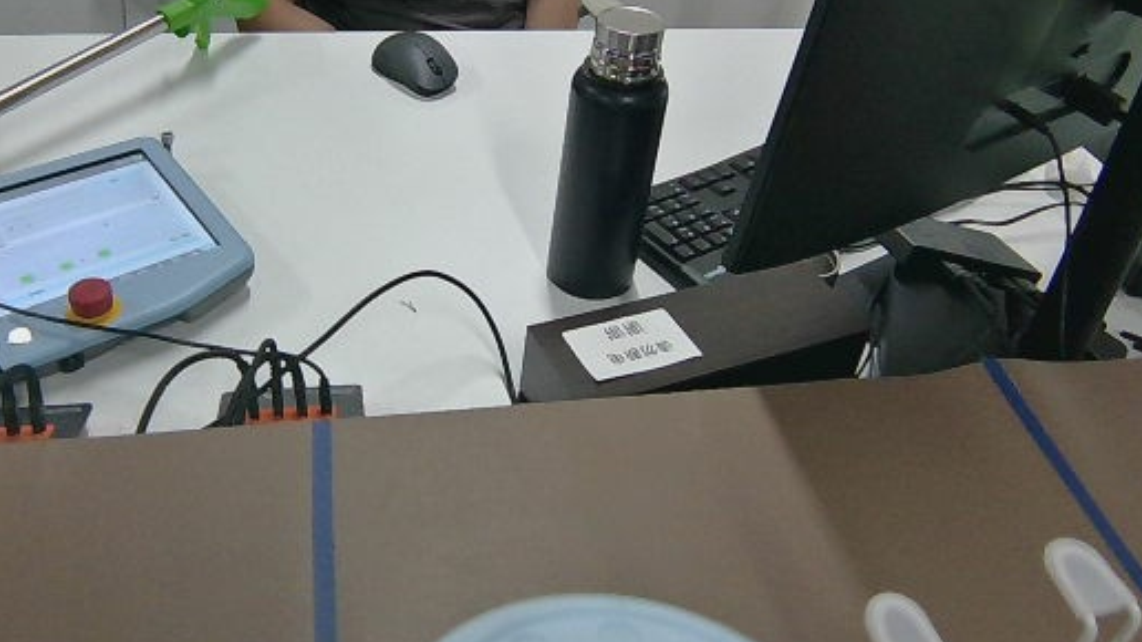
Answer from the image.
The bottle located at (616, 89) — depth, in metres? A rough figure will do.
0.71 m.
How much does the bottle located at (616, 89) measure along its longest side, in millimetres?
228 mm end to end.
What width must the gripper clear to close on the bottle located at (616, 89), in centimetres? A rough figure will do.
About 7 cm.
